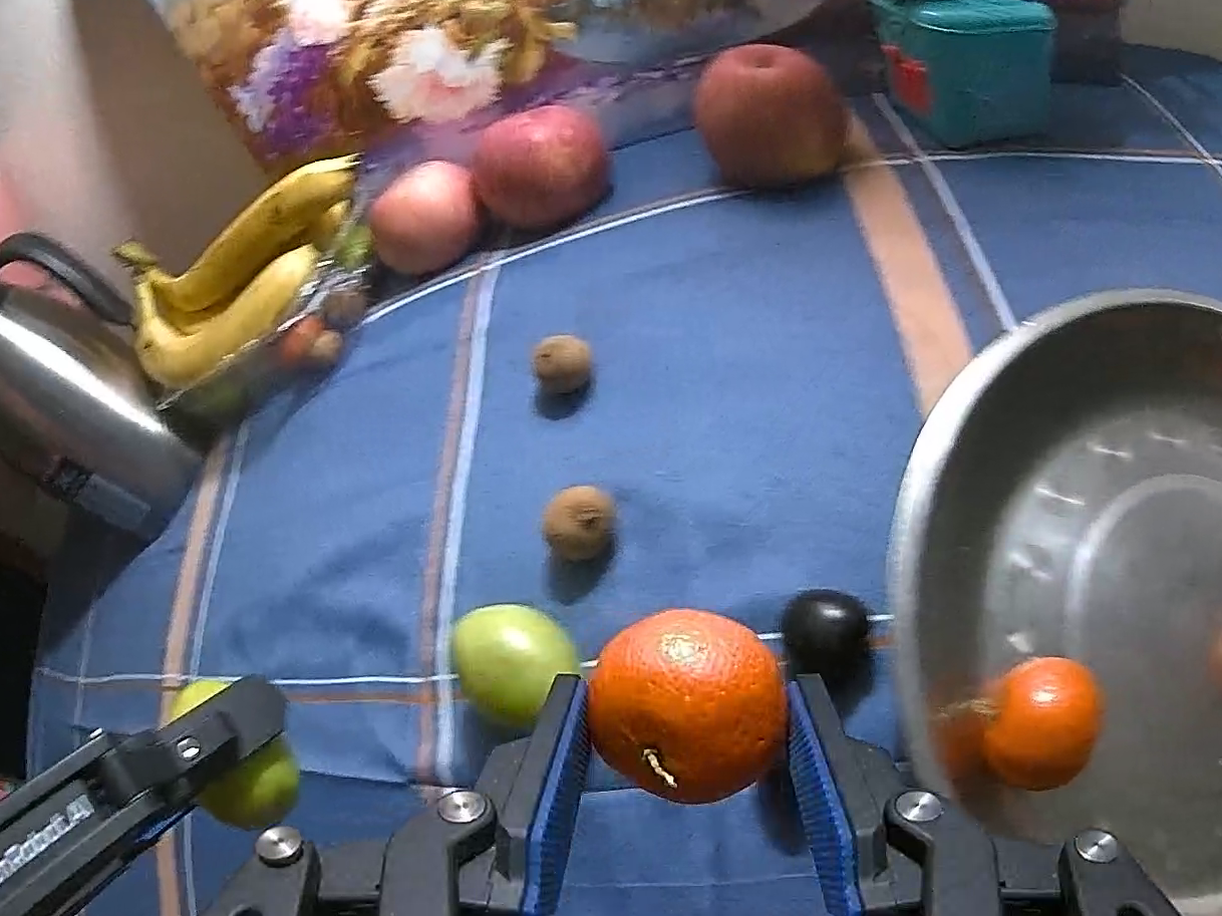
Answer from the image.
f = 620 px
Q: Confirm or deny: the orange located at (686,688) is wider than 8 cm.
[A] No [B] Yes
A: [A] No
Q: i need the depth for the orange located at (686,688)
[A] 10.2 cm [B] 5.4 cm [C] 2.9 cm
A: [A] 10.2 cm
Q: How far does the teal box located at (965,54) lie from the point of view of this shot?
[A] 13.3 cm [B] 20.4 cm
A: [B] 20.4 cm
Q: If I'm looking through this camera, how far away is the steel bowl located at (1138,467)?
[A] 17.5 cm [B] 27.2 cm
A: [A] 17.5 cm
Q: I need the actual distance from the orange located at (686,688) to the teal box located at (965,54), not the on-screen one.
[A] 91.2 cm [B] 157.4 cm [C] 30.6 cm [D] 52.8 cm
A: [C] 30.6 cm
